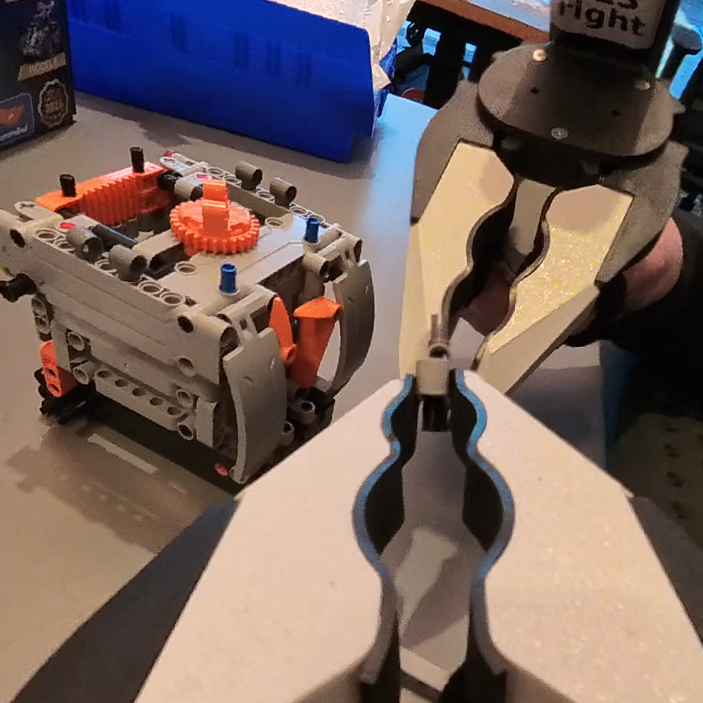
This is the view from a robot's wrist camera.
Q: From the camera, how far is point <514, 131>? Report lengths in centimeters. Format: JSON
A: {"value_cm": 22.8}
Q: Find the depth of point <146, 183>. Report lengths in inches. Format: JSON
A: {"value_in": 10.4}
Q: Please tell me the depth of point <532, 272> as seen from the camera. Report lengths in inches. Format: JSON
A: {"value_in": 7.8}
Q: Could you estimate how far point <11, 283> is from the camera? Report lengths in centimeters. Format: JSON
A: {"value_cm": 22.4}
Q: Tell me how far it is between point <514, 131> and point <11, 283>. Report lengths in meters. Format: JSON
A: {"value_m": 0.177}
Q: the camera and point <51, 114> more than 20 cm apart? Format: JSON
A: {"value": true}
